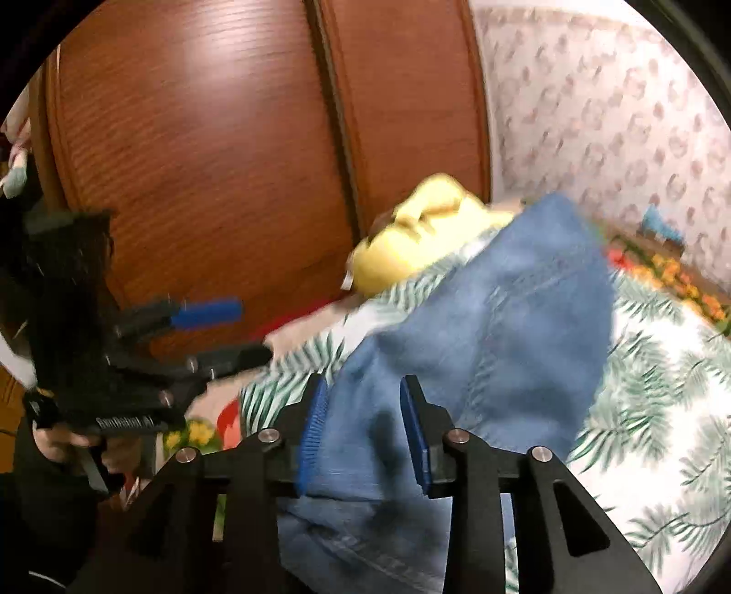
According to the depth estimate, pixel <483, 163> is 41.4 inches from the camera.
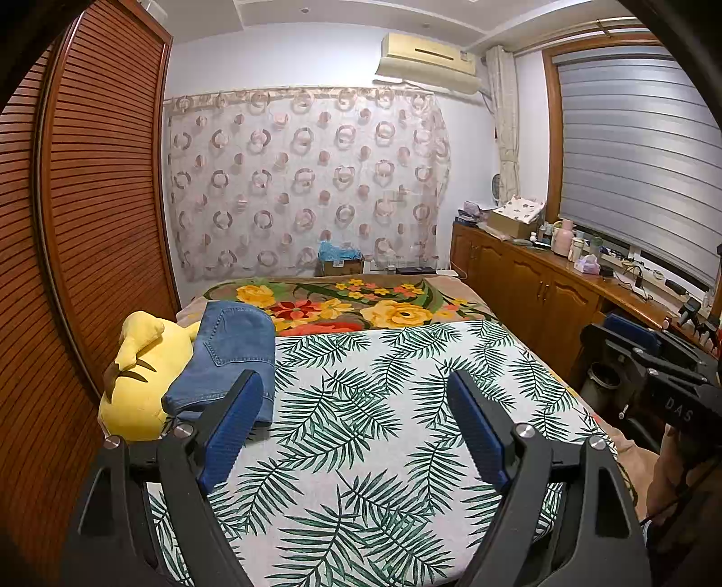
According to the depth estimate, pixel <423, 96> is 70.5 inches from the camera.
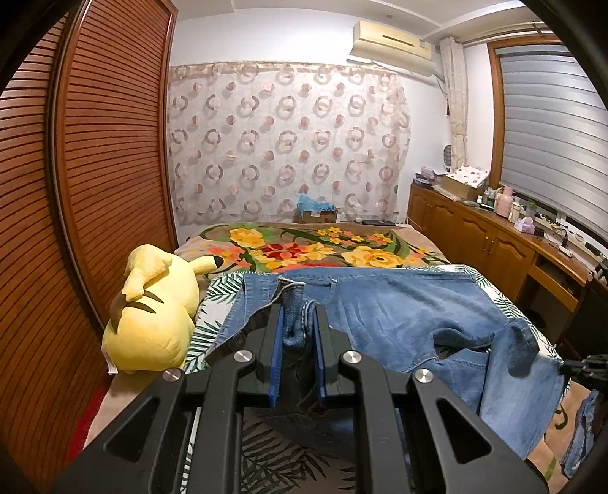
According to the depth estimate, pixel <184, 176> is 73.6 inches from the camera.
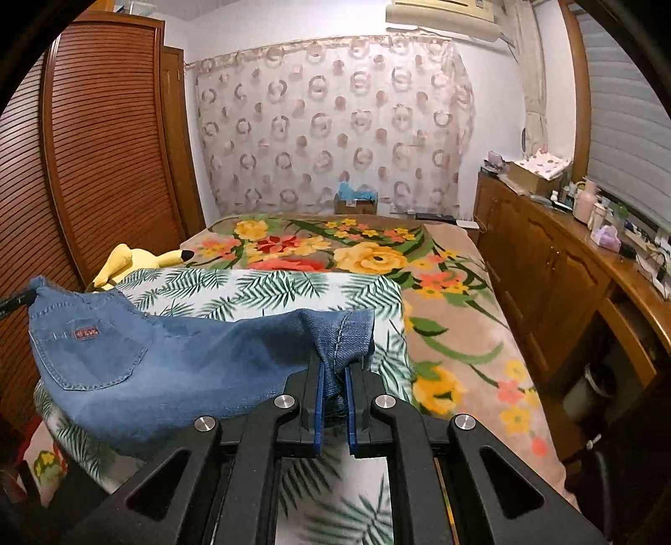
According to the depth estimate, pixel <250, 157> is 79.0 inches from the camera.
